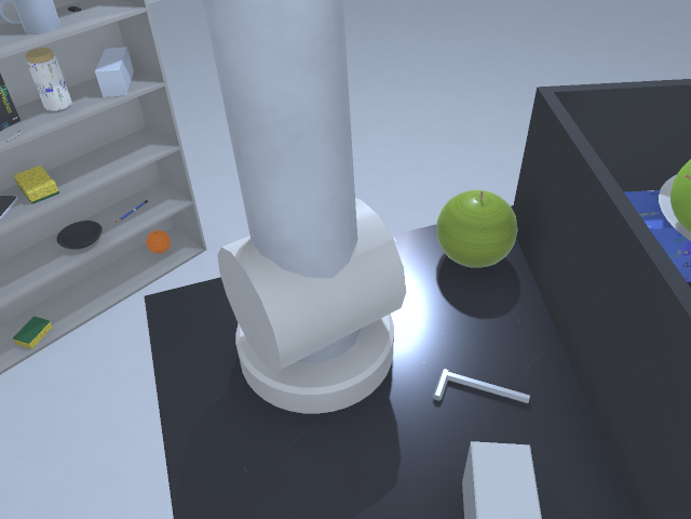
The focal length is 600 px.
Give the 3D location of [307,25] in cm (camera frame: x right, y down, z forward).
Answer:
(-2.2, -13.3, 34.0)

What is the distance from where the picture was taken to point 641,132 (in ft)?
2.032

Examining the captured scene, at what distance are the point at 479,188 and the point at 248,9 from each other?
2.007 m

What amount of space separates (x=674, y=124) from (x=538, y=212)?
168 millimetres

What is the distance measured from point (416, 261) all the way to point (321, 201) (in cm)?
26.6

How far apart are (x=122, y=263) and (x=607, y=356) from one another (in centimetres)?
177.6

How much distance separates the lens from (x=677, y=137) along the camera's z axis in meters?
0.626

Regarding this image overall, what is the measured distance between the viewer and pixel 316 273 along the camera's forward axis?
0.450m

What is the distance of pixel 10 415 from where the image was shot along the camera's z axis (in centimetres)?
155.7

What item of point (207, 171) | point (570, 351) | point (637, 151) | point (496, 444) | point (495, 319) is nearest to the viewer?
point (496, 444)

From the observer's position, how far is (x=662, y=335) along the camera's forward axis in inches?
15.48

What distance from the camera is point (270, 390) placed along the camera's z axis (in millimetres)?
506

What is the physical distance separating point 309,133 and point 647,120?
407 millimetres

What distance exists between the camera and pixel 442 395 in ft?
1.712

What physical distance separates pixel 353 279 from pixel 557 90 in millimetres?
295

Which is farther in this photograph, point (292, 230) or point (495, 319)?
point (495, 319)

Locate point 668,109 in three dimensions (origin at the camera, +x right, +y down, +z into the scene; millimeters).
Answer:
(325, -151, 604)

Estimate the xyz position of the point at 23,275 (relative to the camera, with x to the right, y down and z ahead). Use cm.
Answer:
(-88.8, 4.3, 165.2)

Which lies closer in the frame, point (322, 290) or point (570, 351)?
point (322, 290)

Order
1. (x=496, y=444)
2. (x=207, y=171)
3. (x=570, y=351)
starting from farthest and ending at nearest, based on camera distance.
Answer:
(x=207, y=171)
(x=570, y=351)
(x=496, y=444)

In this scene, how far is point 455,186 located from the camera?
2269 mm

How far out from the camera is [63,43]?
5.103ft

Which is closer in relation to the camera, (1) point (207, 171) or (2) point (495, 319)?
(2) point (495, 319)
